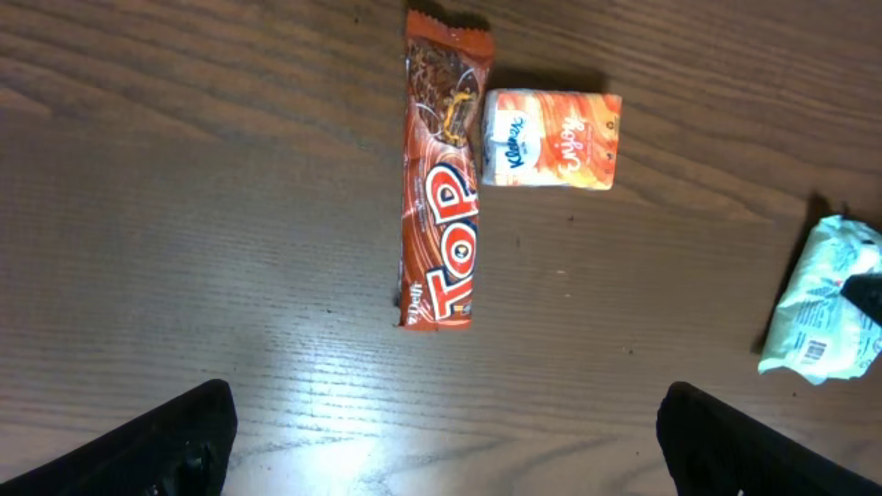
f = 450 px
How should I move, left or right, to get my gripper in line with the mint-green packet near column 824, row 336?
right
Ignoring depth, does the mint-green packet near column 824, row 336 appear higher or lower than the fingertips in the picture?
higher
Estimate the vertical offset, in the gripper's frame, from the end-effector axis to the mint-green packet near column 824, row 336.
13.0 cm down
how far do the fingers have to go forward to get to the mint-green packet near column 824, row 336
19.6 cm
